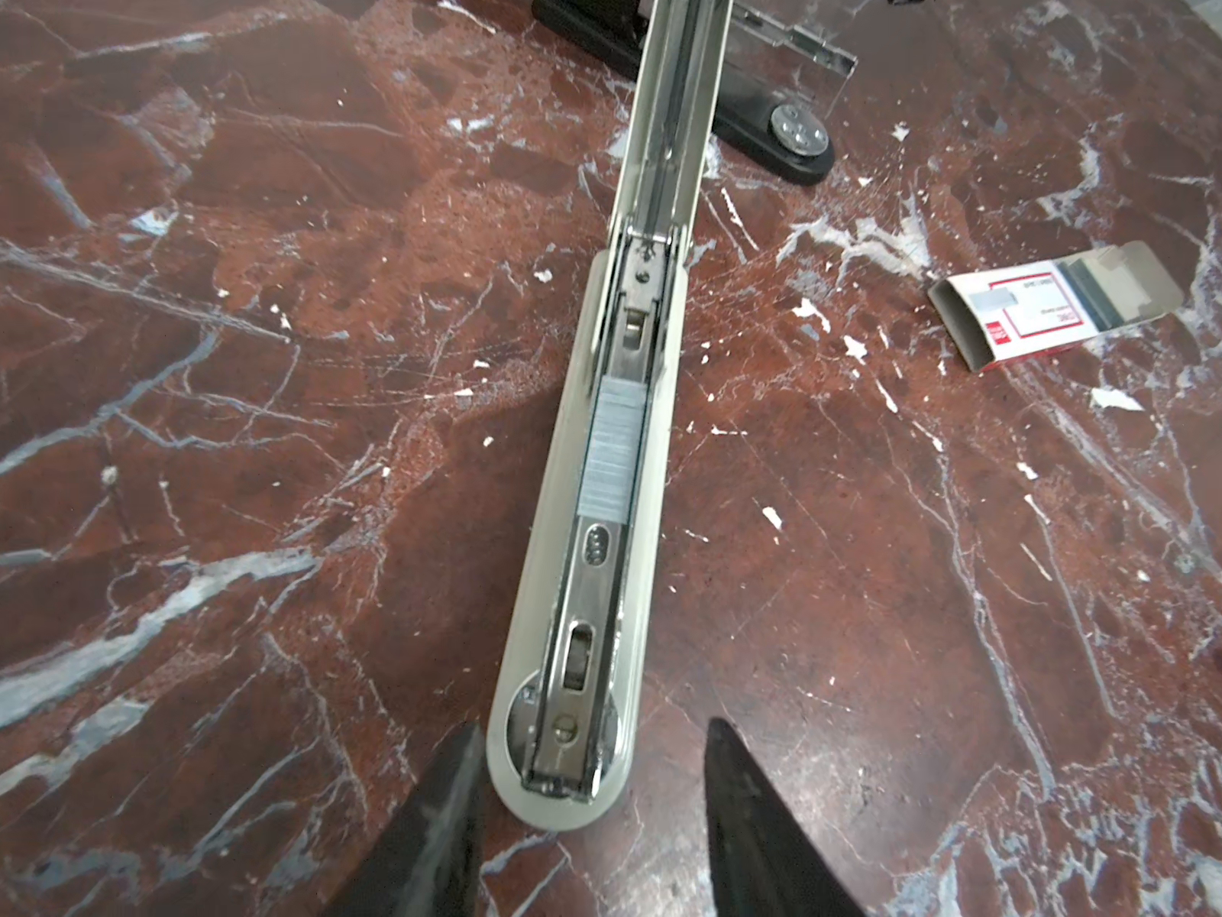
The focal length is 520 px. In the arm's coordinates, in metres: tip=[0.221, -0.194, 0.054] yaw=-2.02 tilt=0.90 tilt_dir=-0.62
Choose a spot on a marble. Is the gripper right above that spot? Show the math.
Marble: at (236, 231)
Where the gripper would land: (551, 739)
Offset right in the image ≈ -0.107 m
Offset up in the image ≈ 0.141 m
Image right, in the arm's axes = (cos(yaw), sin(yaw)) = (cos(-2.02), sin(-2.02)) = (-0.434, -0.901)
Image up, in the arm's axes = (-sin(yaw), cos(yaw)) = (0.901, -0.434)
Move = offset right · image right + offset up · image up = -0.107 · (-0.434, -0.901) + 0.141 · (0.901, -0.434) = (0.173, 0.035) m
Goal = tip + move = (0.221, -0.194) + (0.173, 0.035) = (0.394, -0.159) m
Length of the move = √(0.173² + 0.035²) = 0.177 m
Lined up (within 0.02 m)? 0.177 ≥ 0.02, so no
